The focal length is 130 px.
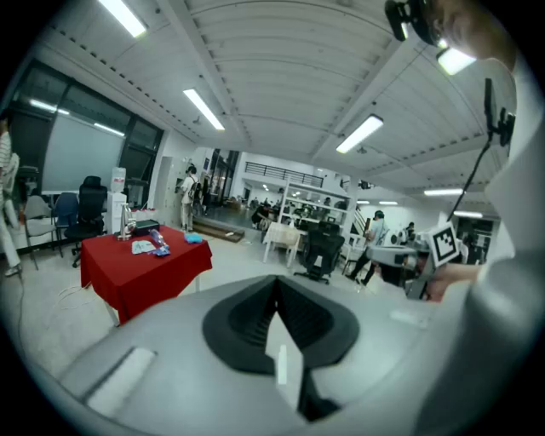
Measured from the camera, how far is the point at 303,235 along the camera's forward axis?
3076 mm

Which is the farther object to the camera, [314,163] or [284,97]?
[314,163]

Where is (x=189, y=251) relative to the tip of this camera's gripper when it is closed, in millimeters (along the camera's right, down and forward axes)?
(-622, 223, 710)

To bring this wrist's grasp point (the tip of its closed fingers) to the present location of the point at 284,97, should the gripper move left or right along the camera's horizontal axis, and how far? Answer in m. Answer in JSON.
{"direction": "right", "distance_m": 0.172}

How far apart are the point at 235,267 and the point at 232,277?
291 mm

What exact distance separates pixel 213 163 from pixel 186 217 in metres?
2.811

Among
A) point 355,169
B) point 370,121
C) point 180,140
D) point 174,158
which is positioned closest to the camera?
point 370,121

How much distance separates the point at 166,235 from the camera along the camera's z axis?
902 mm

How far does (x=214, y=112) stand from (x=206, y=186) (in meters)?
3.051

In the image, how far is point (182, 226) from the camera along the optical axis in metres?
3.060

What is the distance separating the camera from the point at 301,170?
16.499 ft

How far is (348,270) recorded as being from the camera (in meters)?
2.642

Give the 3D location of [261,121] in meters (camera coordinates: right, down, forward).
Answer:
(-0.275, -2.031, 2.448)

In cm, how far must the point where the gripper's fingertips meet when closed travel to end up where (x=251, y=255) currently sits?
284.5

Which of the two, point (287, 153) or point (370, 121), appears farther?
point (287, 153)

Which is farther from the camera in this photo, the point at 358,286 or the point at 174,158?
the point at 174,158

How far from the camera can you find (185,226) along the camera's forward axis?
3.080 meters

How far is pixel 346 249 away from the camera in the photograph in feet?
9.035

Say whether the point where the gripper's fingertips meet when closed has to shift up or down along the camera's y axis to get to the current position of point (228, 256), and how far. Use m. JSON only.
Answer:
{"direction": "down", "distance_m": 0.816}

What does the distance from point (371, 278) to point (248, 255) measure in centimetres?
303.9

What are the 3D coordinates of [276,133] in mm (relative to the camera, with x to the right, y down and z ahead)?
(68, -2001, 2872)

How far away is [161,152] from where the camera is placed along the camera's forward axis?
2482mm

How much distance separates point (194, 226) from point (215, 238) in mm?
800

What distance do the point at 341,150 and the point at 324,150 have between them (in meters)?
1.057

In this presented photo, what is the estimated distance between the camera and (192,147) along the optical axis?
3.535 meters

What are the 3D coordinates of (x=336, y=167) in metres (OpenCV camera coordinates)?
(2.015, -1.489, 3.722)

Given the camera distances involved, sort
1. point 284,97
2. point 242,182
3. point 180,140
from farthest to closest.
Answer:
point 242,182 → point 180,140 → point 284,97
